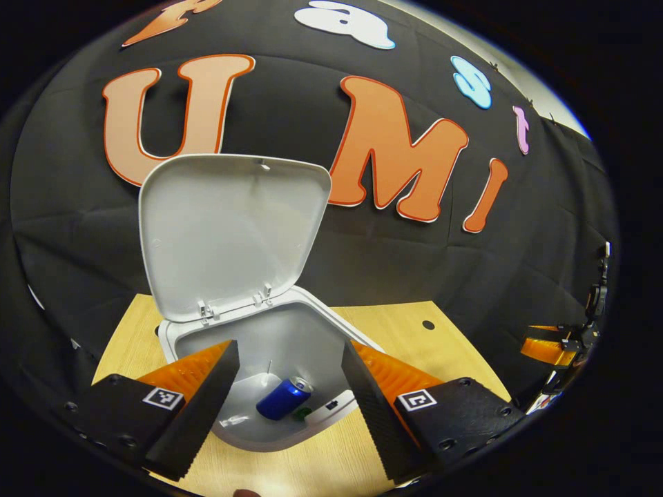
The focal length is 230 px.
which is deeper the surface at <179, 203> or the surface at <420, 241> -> The surface at <420, 241>.
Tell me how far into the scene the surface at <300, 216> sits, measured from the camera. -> 24.9 centimeters.
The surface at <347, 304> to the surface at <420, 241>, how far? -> 31.0 centimeters.
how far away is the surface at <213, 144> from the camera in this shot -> 28.5 centimeters.
